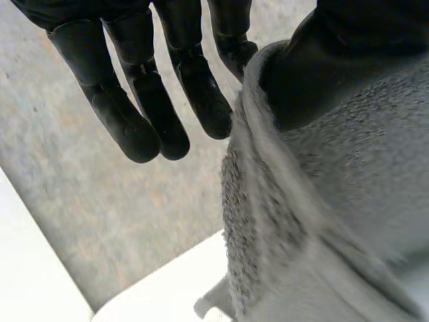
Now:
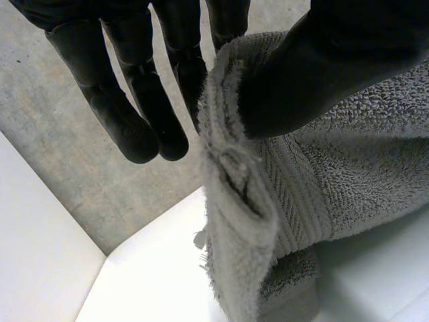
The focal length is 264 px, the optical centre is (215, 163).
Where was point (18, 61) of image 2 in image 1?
[35, 109]
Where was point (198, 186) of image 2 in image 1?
[198, 241]
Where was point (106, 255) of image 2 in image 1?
[94, 311]
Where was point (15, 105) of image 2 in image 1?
[24, 150]
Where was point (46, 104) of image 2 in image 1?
[55, 151]
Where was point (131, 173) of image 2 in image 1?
[130, 225]
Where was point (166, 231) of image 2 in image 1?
[160, 293]
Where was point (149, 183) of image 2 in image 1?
[147, 236]
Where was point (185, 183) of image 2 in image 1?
[184, 239]
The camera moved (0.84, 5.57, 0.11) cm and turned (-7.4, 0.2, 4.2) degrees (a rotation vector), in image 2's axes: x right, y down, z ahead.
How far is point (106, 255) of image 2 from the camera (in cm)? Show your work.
In image 1: (94, 311)
Lens distortion: small
Without the rotation = (94, 311) rotated by (7.4, -0.2, -4.2) degrees = (110, 277)
Shift in y = 277 - 255 = 22 px
Pixels from centre = 277 - 163 = 114 px
Depth = (focal length * move down - pixels from centre * move ahead) / shift = (264 * 5.57 - 114 * 0.11) / 22 = (1470.48 - 12.54) / 22 = 1457.94 / 22 = 66.3 cm
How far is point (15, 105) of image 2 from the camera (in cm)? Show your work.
In image 1: (24, 150)
Lens distortion: small
Without the rotation = (24, 150) rotated by (7.4, -0.2, -4.2) degrees = (19, 130)
Shift in y = 130 - 105 = 25 px
Pixels from centre = 130 - 163 = -33 px
Depth = (focal length * move down - pixels from centre * move ahead) / shift = (264 * 5.57 - (-33) * 0.11) / 25 = (1470.48 - (-3.63)) / 25 = 1474.11 / 25 = 59.0 cm
